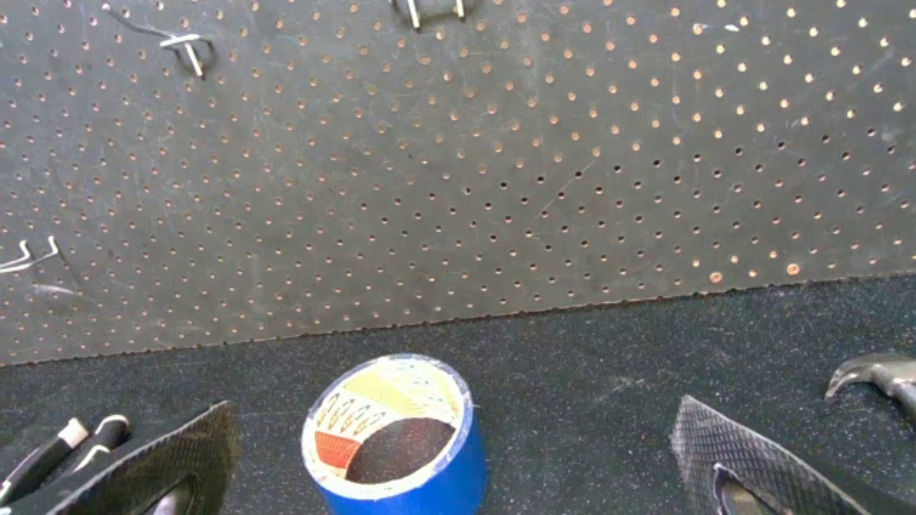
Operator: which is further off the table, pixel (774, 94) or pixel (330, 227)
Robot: pixel (774, 94)
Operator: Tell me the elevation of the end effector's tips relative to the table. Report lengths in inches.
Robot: 6 in
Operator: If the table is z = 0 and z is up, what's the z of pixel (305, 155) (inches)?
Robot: 6 in
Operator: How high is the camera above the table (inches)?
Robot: 9 in
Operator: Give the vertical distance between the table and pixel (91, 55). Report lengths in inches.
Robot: 9 in
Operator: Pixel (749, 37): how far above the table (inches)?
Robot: 7 in
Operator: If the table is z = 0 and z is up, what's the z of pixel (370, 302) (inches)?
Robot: 1 in
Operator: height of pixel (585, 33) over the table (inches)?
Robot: 7 in
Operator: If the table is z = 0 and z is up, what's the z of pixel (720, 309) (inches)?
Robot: 0 in
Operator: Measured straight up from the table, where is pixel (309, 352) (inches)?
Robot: 0 in
